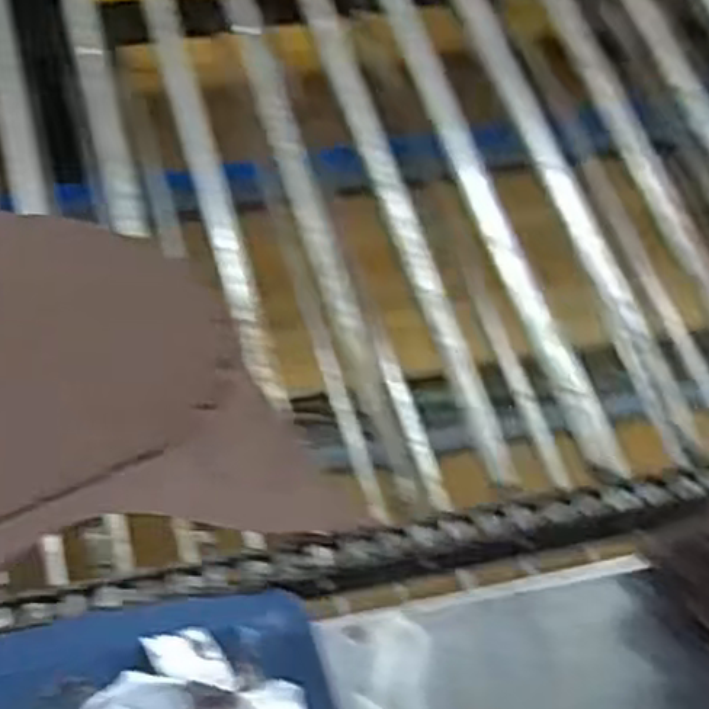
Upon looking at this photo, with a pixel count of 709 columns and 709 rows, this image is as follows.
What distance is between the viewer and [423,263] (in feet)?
2.162

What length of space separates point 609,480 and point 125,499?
276 mm

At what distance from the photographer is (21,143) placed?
66.6 centimetres

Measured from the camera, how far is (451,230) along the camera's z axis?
2.401 feet

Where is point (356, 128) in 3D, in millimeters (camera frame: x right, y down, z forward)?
(-3, -148, 727)

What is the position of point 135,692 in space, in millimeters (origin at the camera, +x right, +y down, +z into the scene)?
(-94, 146, 412)

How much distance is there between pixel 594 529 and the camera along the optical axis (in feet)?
1.856

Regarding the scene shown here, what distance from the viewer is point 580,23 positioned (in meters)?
0.801

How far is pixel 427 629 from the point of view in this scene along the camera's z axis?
1.659ft

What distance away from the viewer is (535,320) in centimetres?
64.3

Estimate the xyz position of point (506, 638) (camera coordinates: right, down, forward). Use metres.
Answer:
(0.075, 0.144, 0.509)

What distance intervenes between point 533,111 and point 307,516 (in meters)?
0.355

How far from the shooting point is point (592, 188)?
72.2 cm

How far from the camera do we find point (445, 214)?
28.95 inches

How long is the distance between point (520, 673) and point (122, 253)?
1.161 feet
